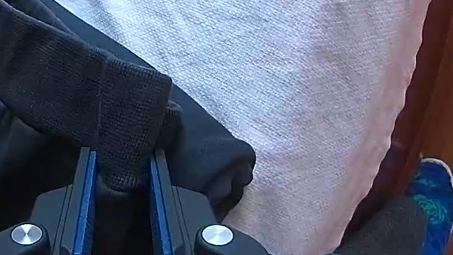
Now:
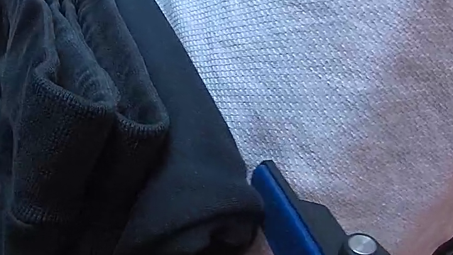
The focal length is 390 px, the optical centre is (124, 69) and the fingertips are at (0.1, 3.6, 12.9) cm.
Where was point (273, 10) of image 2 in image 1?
[218, 24]
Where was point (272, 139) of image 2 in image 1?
[230, 118]
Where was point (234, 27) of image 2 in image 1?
[185, 41]
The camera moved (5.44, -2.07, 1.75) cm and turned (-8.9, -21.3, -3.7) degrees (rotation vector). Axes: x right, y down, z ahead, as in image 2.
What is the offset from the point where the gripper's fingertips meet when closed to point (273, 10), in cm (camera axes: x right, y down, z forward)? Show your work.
Same point in image 1: (218, 24)
Lens distortion: significant, but it mostly cancels in the depth
Corrected for the turn = (218, 24) rotated by (8.9, 21.3, 3.7) degrees = (408, -42)
Parallax in x = 408 − 273 = 135 px
Pixels from centre = 408 − 124 = 284 px
Depth = (focal length × move right − pixels from centre × move ahead) ÷ parallax = (390 × 5.44 − 284 × 1.75) ÷ 135 = (2121.6 − 497) ÷ 135 = 1624.6 ÷ 135 = 12.0 cm
Right of the camera ≈ 4.9 cm
Down from the camera ≈ -1.9 cm
Offset = (right, down, depth) − fingertips = (4.9, -1.9, 12.0) − (0.1, 3.6, 12.9) = (4.8, -5.5, -0.9) cm
Between the fingers? no
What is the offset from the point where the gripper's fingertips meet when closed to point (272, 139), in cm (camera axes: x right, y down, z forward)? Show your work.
Same point in image 1: (230, 118)
Lens distortion: significant, but it mostly cancels in the depth
Corrected for the turn = (230, 118) rotated by (8.9, 21.3, 3.7) degrees = (408, 73)
Parallax in x = 408 − 272 = 136 px
Pixels from centre = 408 − 124 = 284 px
Depth = (focal length × move right − pixels from centre × move ahead) ÷ parallax = (390 × 5.44 − 284 × 1.75) ÷ 136 = (2121.6 − 497) ÷ 136 = 1624.6 ÷ 136 = 11.9 cm
Right of the camera ≈ 4.8 cm
Down from the camera ≈ 2.3 cm
Offset = (right, down, depth) − fingertips = (4.8, 2.3, 11.9) − (0.1, 3.6, 12.9) = (4.7, -1.3, -1.0) cm
Between the fingers? maybe
